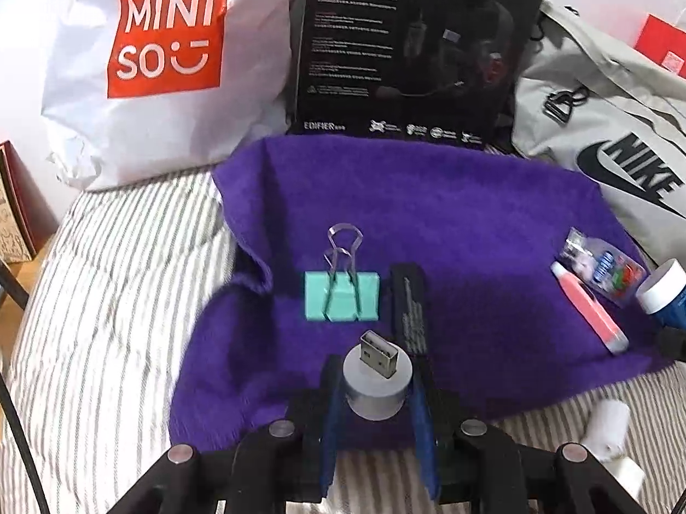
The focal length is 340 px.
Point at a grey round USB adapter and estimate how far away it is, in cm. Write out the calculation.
Position in the image: (376, 383)
Opposite edges: (343, 361), (405, 396)
Size in pixels = √((405 − 343)² + (396 − 361)²) = 71 px
Real size ≈ 2.4 cm
Depth = focal length × real size ÷ size in pixels = 340 × 2.4 ÷ 71 = 11.5 cm
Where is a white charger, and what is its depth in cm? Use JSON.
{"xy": [627, 471], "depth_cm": 13.5}
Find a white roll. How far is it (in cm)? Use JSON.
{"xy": [608, 421], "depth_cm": 15.4}
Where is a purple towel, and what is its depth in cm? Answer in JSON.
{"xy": [436, 205], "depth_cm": 26.7}
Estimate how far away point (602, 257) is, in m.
0.228
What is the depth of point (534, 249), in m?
0.259
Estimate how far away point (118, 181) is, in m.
0.219
